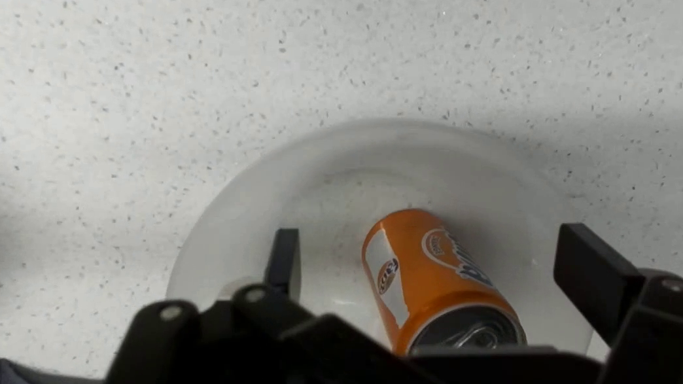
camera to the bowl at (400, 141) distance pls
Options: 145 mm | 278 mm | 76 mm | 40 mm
278 mm
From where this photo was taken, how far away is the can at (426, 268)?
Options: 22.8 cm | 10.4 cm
22.8 cm
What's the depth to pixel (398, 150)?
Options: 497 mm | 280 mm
280 mm
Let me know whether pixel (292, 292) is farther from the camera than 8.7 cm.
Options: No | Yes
Yes
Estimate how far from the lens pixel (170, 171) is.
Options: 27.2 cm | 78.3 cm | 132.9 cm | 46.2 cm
27.2 cm
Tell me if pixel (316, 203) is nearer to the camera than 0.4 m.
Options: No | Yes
Yes
